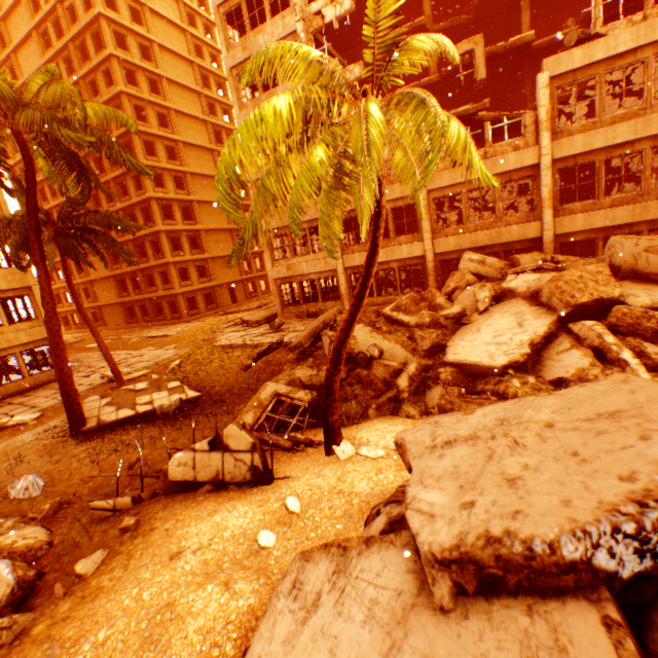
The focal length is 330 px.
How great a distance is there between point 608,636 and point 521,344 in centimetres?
791

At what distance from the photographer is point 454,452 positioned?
11.9ft

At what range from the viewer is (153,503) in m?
6.09

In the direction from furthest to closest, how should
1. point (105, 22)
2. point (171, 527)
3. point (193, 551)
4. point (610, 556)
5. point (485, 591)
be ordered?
point (105, 22) > point (171, 527) > point (193, 551) > point (485, 591) > point (610, 556)

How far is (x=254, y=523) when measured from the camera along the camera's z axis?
496 cm

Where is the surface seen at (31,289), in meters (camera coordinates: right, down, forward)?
(-16.96, -2.26, 18.75)

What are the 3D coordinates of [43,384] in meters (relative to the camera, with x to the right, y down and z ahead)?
(-16.49, 3.18, 19.02)

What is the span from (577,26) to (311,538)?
23.9 meters

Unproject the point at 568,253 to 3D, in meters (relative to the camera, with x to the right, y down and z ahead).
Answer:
(14.75, -4.66, 20.30)

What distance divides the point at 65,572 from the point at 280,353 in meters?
10.0

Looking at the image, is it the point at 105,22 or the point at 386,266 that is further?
the point at 105,22

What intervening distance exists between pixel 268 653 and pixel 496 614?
6.47 feet

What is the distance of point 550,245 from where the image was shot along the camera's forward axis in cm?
1424

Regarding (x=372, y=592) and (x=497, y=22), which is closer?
(x=372, y=592)

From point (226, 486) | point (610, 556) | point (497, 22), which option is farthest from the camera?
point (497, 22)

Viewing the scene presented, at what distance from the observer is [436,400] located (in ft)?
27.9

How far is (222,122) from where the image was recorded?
39.8m

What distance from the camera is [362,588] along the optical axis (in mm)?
2922

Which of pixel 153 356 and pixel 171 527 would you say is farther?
pixel 153 356

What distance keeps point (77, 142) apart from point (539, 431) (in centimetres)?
1172

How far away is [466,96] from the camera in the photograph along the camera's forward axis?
21641 millimetres

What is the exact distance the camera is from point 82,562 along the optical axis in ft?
16.8

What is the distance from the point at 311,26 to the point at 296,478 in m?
20.5
